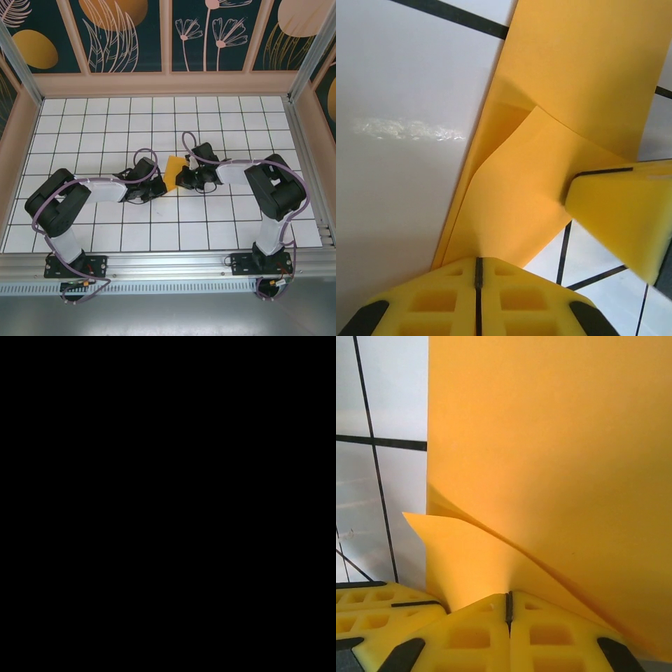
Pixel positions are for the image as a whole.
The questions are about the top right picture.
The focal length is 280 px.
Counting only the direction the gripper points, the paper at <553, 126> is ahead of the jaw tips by 3.0cm.
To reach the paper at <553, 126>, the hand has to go right.
